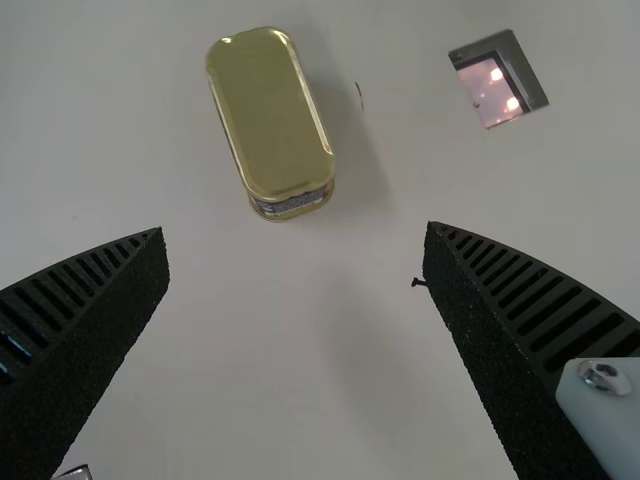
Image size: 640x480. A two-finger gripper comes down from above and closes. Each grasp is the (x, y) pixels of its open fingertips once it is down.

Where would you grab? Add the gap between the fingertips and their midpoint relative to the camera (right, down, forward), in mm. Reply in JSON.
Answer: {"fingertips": [[214, 152], [330, 116]], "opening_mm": 75, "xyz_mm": [-29, -64, 240]}

